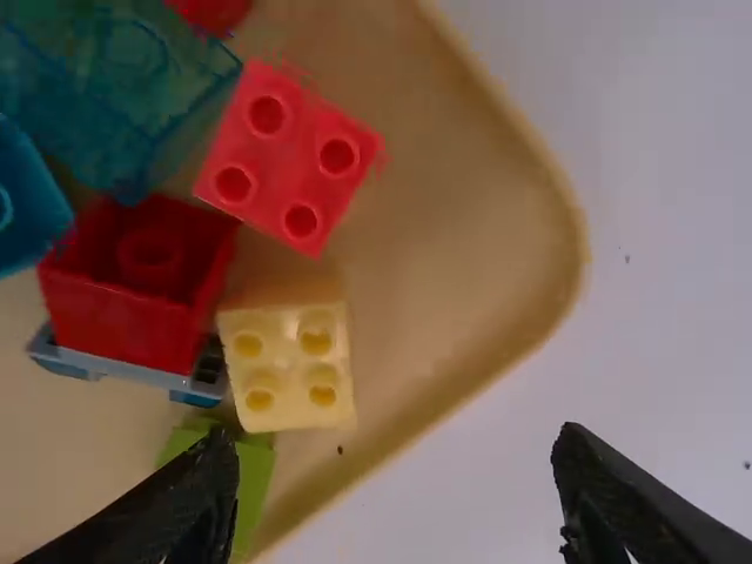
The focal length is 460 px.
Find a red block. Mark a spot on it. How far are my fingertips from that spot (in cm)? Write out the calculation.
Where the fingertips would meet: pixel (388, 453), depth ≈ 9.5 cm
Red block: pixel (134, 281), depth ≈ 10.2 cm
Forward = object depth − fingertip depth = 10.2 − 9.5 = 0.7 cm
Right of the fingertips ≈ -5.7 cm
Down from the fingertips ≈ -3.6 cm
Straight-line distance = √(forward² + right² + down²) = √(0.7² + (-5.7)² + (-3.6)²) = 6.8 cm
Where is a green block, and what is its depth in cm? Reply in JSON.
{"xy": [254, 449], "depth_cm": 14.1}
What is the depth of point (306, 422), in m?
0.131
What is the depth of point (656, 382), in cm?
15.8
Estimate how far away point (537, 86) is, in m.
0.117
